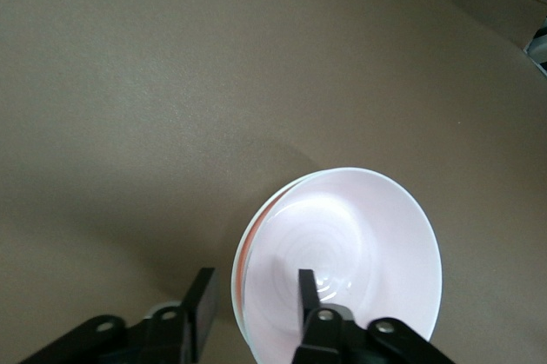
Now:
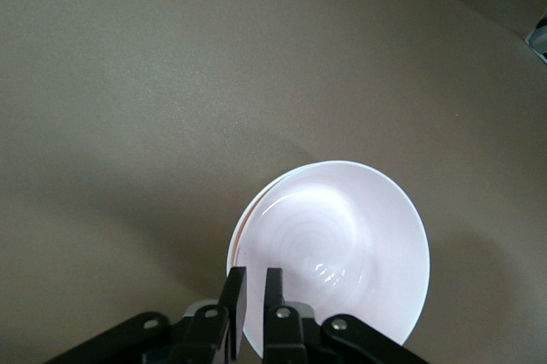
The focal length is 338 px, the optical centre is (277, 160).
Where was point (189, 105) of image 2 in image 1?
[187, 108]
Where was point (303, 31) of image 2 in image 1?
[306, 34]
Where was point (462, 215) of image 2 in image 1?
[466, 225]
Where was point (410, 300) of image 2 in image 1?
[422, 314]
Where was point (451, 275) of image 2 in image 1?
[456, 287]
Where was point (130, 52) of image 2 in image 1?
[126, 51]
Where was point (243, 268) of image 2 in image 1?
on the gripper
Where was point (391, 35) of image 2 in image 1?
[395, 41]
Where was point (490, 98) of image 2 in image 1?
[491, 106]
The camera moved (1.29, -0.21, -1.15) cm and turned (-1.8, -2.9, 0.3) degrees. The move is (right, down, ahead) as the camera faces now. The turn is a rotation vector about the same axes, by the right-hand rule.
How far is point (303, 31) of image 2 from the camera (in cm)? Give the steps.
In image 1: (306, 34)
Lens distortion: small
With the camera's turn undone = (306, 34) rotated by (1.8, 2.9, -0.3) degrees = (323, 21)
Disparity in x = 323 - 303 = 20 px
Pixels from centre = 323 - 277 = 46 px
Depth = (focal length * move right - pixels from centre * move ahead) / disparity = (338 * 1.29 - 46 * (-1.15)) / 20 = (436.02 - (-52.9)) / 20 = 488.92 / 20 = 24.4 cm
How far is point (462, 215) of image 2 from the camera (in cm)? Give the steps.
In image 1: (466, 225)
Lens distortion: small
With the camera's turn undone = (466, 225) rotated by (1.8, 2.9, -0.3) degrees = (488, 215)
Disparity in x = 488 - 462 = 26 px
Pixels from centre = 488 - 277 = 211 px
Depth = (focal length * move right - pixels from centre * move ahead) / disparity = (338 * 1.29 - 211 * (-1.15)) / 26 = (436.02 - (-242.65)) / 26 = 678.67 / 26 = 26.1 cm
